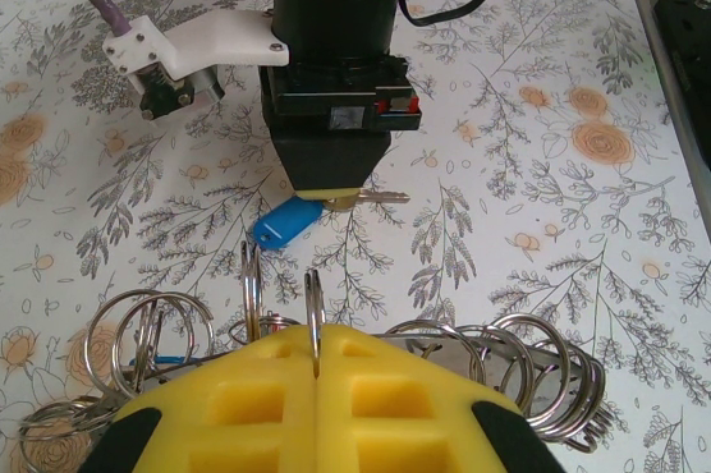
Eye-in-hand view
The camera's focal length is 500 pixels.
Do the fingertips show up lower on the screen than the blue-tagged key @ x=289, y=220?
Yes.
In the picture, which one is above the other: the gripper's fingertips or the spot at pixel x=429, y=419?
The gripper's fingertips appear above the spot at pixel x=429, y=419 in the picture.
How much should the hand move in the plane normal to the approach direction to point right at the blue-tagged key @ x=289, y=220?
The gripper should go 1.2 cm to the left and 7.8 cm down.
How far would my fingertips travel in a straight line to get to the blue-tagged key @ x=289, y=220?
Distance is 18.8 cm.
